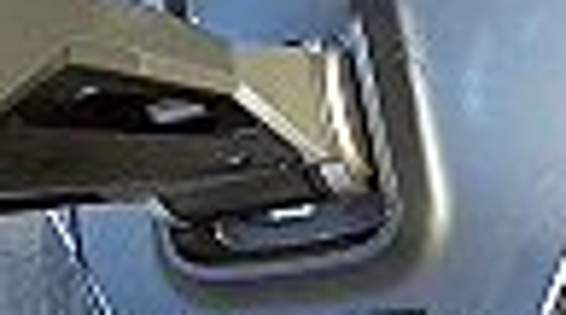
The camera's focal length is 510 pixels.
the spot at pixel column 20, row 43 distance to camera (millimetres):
156
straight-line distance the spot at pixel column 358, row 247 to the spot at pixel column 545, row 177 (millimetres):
141
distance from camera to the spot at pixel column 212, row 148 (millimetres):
263
